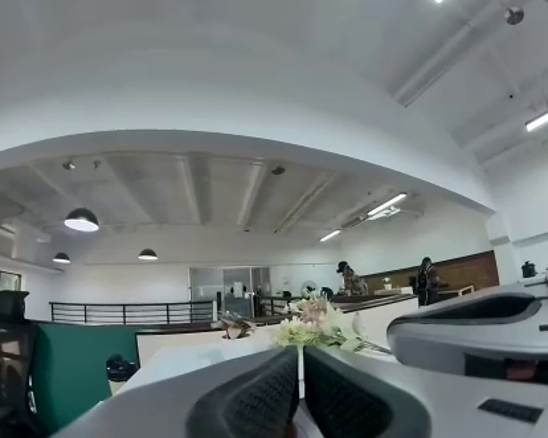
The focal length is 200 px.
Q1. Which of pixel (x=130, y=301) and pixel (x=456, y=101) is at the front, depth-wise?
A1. Pixel (x=456, y=101).

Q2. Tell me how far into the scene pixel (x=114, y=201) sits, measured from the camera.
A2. Roughly 4.25 m.

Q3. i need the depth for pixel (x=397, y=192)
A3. Roughly 4.10 m.

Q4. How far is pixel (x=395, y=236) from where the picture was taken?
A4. Roughly 4.76 m.

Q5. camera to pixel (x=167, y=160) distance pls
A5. Roughly 3.47 m.

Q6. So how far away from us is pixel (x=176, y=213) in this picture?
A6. Roughly 5.24 m.

